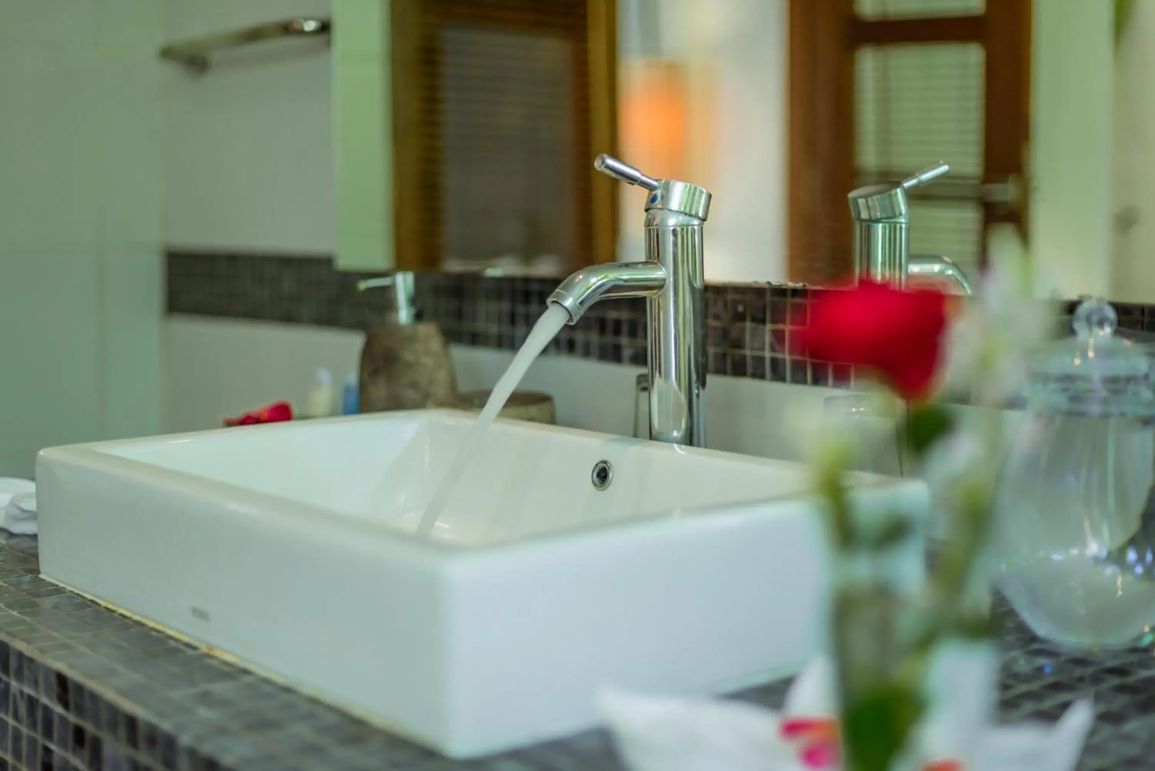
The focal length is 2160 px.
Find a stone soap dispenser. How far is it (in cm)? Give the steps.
Pixel: (404, 355)
Endpoints: (395, 272), (410, 408)
Size in the image = sqrt((410 - 395)**2 + (408 - 272)**2) = 137 px
Physical size ~ 16.0 cm
Distance from the camera = focal length * physical size / size in the image = 2160 * 16.0 / 137 = 252.3 cm
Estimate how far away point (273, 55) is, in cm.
314.7
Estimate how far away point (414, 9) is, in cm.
275.1
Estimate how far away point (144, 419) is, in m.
3.517
